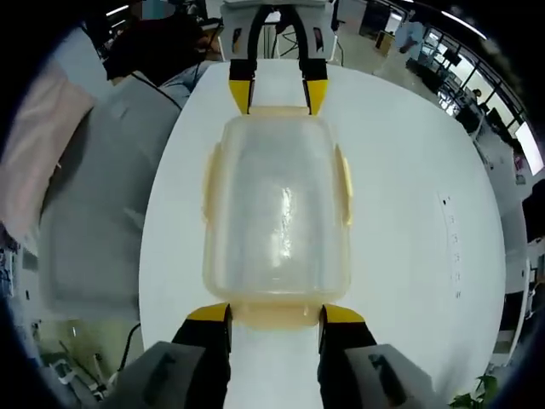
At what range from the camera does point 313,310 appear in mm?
104

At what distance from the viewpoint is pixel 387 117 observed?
32.6 cm

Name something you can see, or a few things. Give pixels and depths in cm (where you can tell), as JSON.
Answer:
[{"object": "clear plastic food container", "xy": [277, 213]}, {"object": "white table", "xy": [409, 221], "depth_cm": 24.3}]

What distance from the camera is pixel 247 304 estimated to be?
10.8 cm

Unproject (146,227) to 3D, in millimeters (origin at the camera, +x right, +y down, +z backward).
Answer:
(-202, 14, -233)

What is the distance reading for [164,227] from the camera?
0.234 m

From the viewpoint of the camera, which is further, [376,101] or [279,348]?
[376,101]

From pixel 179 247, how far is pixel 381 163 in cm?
36.5

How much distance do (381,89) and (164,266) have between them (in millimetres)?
700

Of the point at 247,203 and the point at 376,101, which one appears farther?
the point at 376,101

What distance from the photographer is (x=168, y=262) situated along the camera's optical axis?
0.717 ft

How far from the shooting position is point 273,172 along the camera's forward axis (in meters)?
0.191

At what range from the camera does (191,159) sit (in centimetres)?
27.0

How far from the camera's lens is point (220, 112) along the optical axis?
30.8cm

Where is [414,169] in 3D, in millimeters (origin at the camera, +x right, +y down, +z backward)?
(290, -100, -279)

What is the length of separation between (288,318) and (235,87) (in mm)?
200

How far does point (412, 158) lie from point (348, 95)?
8.58 inches

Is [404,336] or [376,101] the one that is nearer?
[404,336]
